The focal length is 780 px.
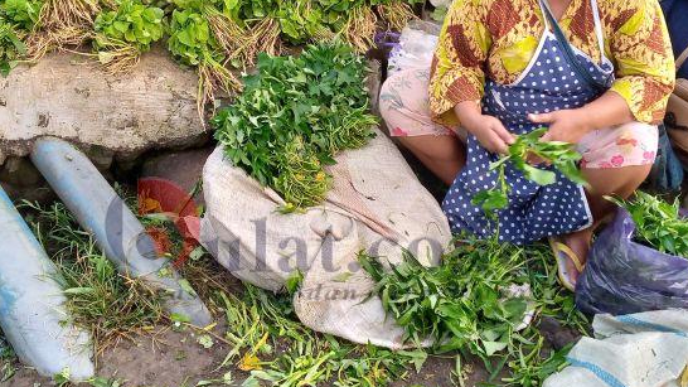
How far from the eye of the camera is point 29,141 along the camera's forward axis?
331 centimetres

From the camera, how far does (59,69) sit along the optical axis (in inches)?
131

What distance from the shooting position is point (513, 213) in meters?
3.15

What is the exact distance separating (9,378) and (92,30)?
1556mm

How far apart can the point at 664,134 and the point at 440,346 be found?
4.23 feet

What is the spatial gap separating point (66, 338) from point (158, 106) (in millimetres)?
1139

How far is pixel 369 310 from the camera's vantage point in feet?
9.36

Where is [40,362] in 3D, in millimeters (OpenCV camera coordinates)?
(-1034, 576, 2643)

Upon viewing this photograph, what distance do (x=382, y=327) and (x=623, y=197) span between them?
3.56 ft

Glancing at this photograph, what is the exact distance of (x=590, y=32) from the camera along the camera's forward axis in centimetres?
281

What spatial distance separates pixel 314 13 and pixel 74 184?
4.39ft

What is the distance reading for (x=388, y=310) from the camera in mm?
2824

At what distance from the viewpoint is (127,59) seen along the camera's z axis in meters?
3.37

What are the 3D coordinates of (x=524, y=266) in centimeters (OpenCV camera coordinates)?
(72, 29, 314)

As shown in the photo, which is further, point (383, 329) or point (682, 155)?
point (682, 155)

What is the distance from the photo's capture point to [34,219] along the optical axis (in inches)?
134

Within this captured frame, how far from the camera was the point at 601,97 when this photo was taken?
2830mm

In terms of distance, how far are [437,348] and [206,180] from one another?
3.50ft

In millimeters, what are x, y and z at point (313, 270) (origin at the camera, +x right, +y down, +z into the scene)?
(-113, 279, 2853)

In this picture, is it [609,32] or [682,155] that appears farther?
[682,155]

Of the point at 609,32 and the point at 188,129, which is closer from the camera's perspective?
the point at 609,32
